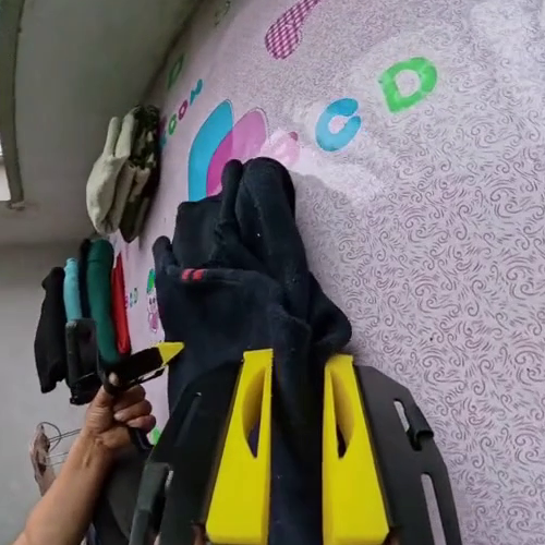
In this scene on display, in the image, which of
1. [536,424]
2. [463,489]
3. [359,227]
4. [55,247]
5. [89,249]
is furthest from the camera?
[55,247]

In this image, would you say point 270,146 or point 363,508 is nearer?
point 363,508

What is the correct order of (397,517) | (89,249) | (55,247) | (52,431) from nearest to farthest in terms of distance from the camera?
(397,517) → (89,249) → (52,431) → (55,247)

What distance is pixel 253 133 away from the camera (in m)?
0.346

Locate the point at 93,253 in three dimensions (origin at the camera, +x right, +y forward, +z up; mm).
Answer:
(-592, 936, 90)

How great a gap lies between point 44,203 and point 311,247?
5.440 feet

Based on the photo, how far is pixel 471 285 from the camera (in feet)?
0.484

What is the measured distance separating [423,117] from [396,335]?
0.147m

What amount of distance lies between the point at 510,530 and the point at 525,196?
18.5 cm

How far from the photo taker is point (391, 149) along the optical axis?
0.651ft

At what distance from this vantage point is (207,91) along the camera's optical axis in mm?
485

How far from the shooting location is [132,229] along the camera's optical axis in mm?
735

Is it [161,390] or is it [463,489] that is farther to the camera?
[161,390]

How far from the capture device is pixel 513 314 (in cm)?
12.6

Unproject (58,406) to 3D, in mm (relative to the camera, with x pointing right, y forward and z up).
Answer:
(-1395, 1550, -752)

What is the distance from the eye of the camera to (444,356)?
15.4cm

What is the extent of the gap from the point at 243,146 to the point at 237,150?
0.63 inches

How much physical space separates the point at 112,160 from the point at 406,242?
61.2 centimetres

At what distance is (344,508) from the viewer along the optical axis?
0.173 ft

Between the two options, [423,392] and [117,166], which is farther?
[117,166]

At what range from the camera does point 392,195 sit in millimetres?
195

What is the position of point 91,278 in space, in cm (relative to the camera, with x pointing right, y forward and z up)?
(-57.3, 88.6, 0.8)

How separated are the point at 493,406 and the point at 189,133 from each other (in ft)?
1.900
